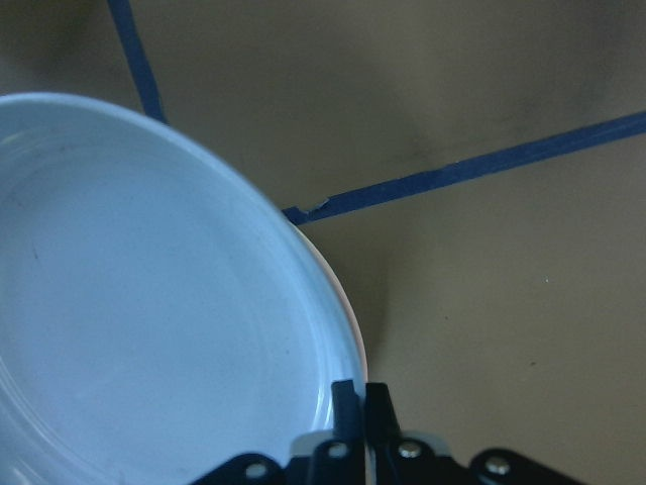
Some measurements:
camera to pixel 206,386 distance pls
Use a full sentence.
The distance from the camera to pixel 206,386 comes out to 0.207 meters.
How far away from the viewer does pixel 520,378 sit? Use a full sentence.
Pixel 520,378 lies at roughly 0.250 meters from the camera.
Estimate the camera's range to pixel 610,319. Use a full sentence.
The estimated depth of pixel 610,319 from the camera is 0.240 meters.
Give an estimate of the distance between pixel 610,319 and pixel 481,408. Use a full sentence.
The real-world distance between pixel 610,319 and pixel 481,408 is approximately 0.081 meters.
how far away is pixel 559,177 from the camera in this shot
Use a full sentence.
From the look of it, pixel 559,177 is 0.225 meters from the camera.
